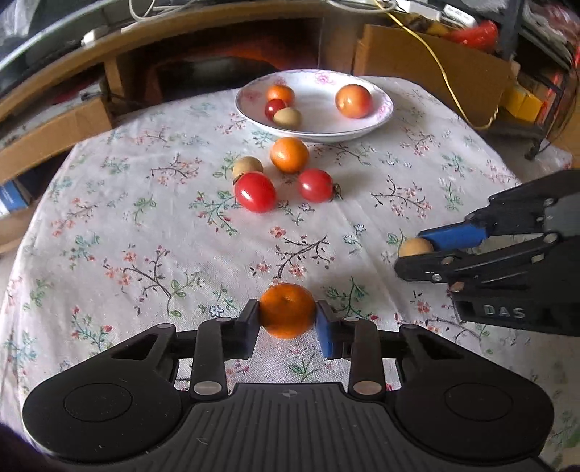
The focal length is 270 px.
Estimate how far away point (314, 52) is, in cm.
48.8
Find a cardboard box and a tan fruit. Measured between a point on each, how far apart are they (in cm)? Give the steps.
Cardboard box: pixel (428, 65), depth ≈ 37.1 cm
Tan fruit: pixel (247, 166), depth ≈ 22.0 cm
Gap across the image ≈ 39.4 cm
Depth gap = 37.1 − 22.0 = 15.1 cm
Total distance = √(gap across the image² + depth gap²) = √(39.4² + 15.1²) = 42.2 cm
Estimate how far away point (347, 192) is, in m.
0.229
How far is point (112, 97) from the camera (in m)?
0.311
